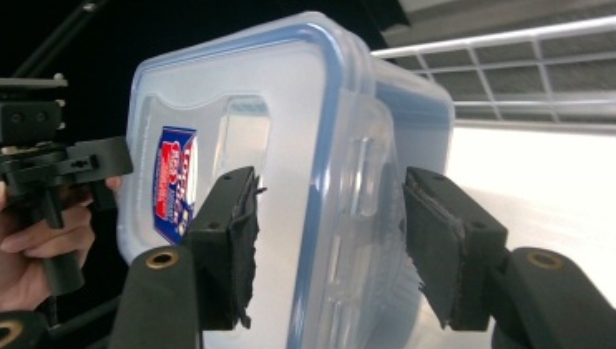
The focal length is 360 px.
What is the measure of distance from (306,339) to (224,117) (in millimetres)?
105

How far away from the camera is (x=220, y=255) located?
6.7cm

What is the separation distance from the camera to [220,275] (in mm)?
68

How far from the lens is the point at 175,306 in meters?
0.049

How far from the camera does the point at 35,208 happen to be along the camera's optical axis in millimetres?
244

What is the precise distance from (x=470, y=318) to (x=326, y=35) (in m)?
0.071

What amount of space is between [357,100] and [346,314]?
54 millimetres

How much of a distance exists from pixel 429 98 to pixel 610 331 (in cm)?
7.9

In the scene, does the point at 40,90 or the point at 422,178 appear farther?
the point at 40,90

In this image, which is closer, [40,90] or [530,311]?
[530,311]

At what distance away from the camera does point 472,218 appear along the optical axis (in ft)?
0.233

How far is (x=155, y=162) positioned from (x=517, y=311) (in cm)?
21.6

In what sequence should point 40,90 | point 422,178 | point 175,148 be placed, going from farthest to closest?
point 40,90 → point 175,148 → point 422,178

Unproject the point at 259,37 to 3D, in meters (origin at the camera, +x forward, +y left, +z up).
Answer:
(0.120, 0.016, 0.046)

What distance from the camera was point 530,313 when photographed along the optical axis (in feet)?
0.182

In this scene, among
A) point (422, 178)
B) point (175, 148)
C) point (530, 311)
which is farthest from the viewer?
point (175, 148)

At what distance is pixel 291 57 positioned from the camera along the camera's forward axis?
0.103 m

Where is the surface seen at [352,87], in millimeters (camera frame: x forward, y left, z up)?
(84, -10, 20)

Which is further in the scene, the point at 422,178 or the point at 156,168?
the point at 156,168

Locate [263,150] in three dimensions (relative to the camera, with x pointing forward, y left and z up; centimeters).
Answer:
(12.2, 1.5, 0.8)

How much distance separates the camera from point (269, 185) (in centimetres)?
11.4

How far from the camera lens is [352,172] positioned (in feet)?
0.284

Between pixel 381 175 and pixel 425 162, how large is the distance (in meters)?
0.036
